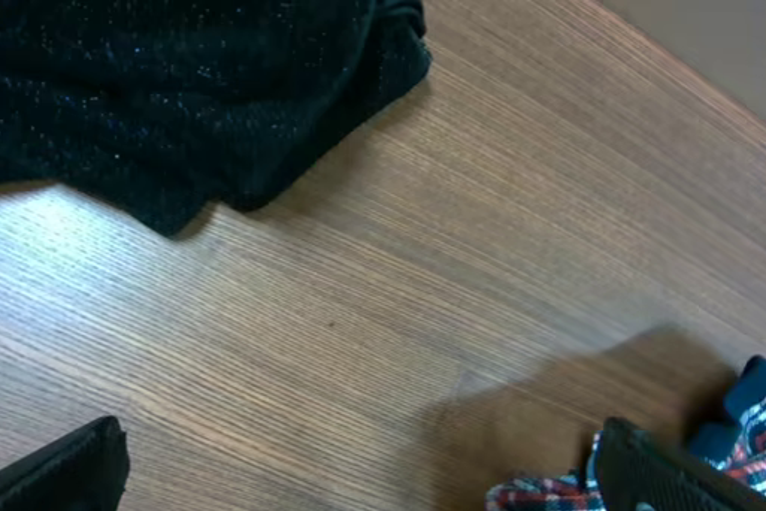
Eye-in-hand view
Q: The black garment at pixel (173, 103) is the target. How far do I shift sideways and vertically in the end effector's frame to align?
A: 0.081 m left, 0.046 m up
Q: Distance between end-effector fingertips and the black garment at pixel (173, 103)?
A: 0.171 m
